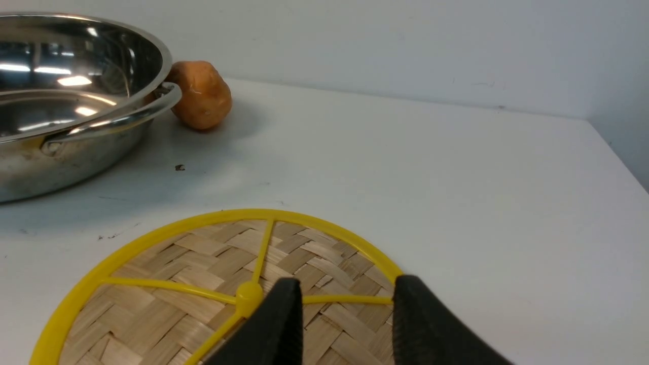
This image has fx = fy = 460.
lens-to-point at x=26, y=75 distance (centimeters) = 50.4
the lid located at x=193, y=263 distance from lens (centimeters) = 31.0
the point at x=7, y=94 z-depth (centimeters) = 49.6
